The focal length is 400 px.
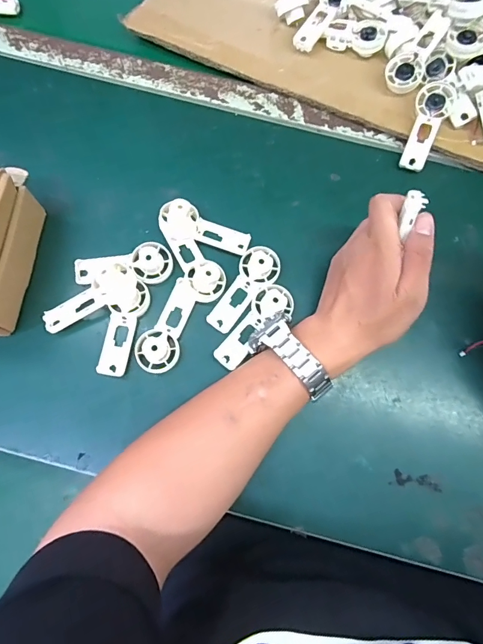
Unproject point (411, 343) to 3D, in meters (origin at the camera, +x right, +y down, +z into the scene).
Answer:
(0.166, 0.021, 0.394)

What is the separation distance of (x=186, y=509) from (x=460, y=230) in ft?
1.245

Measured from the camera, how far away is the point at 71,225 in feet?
1.327

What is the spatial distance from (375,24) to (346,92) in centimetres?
9.2

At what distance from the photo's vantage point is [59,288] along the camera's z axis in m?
0.389

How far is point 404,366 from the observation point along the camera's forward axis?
0.391 m

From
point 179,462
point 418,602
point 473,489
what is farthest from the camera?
point 418,602

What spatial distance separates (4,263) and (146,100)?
0.245 m

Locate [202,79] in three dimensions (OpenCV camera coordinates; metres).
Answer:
(-0.045, -0.283, 0.448)

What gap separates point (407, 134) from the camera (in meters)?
0.425

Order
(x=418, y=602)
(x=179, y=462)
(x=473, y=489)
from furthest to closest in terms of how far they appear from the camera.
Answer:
(x=418, y=602), (x=473, y=489), (x=179, y=462)

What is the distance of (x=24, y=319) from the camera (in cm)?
37.9

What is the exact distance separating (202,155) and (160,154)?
0.047 m

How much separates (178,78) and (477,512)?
53.9 centimetres

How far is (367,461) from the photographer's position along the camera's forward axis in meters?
0.371

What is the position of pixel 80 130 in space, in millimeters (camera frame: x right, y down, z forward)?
(-178, -211, 423)

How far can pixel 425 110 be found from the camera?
41.7 cm

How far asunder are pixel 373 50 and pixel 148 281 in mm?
373

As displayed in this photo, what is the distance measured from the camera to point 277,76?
0.439 m

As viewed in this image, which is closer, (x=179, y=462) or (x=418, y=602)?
(x=179, y=462)

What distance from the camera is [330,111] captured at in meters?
0.442

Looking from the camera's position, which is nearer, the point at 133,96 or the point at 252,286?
the point at 252,286

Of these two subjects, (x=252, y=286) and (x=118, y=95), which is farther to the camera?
(x=118, y=95)
